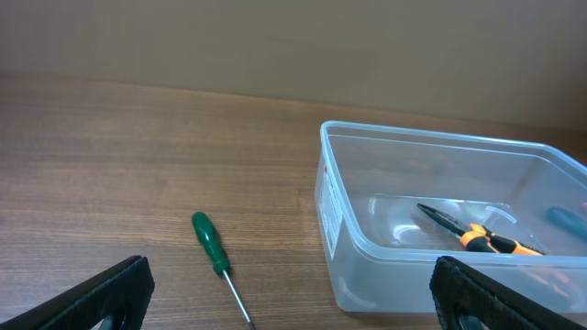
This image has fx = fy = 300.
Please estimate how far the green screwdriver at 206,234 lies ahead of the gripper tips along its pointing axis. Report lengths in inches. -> 6.2 inches.
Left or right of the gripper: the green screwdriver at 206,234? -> Left.
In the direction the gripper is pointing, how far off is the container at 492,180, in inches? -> 11.1 inches.
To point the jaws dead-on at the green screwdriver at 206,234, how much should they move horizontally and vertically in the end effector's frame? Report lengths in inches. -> Left: 3.3 inches, then down: 4.4 inches.
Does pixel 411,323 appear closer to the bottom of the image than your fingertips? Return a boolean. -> True.
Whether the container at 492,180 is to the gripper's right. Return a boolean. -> True
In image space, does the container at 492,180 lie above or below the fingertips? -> Above.
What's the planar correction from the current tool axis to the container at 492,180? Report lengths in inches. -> Right: 10.5 inches, then down: 4.8 inches.
